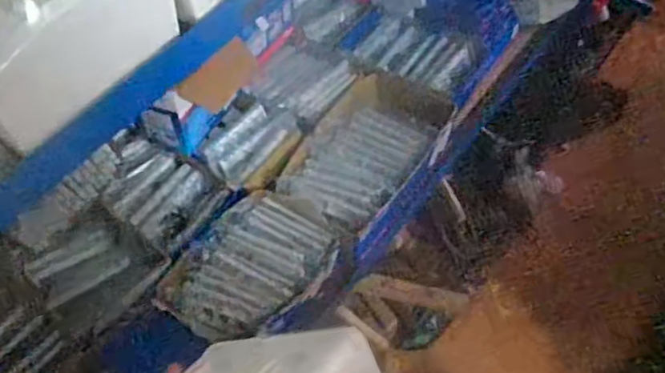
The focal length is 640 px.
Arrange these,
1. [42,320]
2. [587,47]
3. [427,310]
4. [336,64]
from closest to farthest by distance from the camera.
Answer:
[42,320] < [336,64] < [427,310] < [587,47]

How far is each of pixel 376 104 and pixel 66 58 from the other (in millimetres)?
698

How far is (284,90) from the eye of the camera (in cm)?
100.1

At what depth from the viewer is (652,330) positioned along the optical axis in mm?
1440

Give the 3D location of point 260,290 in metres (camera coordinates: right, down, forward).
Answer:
(-0.092, 0.133, 0.817)

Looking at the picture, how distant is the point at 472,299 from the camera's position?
1.596m

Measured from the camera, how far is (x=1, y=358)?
2.542 ft

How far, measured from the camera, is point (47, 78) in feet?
1.081

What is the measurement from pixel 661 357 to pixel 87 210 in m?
1.257

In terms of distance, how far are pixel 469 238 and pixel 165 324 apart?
931 millimetres

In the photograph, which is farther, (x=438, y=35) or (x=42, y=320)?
(x=438, y=35)

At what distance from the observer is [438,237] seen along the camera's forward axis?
1526 millimetres

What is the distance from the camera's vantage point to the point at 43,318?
2.658ft

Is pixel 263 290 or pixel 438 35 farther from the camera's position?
pixel 438 35

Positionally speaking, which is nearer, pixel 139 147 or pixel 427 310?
pixel 139 147

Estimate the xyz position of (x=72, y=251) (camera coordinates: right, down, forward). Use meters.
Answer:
(-0.354, 0.089, 0.870)

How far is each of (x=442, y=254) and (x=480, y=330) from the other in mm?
248

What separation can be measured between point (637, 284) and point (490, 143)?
1.507 feet

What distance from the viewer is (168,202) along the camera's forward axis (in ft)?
2.949

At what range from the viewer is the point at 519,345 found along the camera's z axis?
161.2cm

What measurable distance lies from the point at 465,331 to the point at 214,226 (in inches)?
38.20

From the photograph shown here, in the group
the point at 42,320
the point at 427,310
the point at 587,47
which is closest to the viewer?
the point at 42,320

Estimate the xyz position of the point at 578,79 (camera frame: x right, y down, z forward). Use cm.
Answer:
(69.1, -30.0, 178.9)
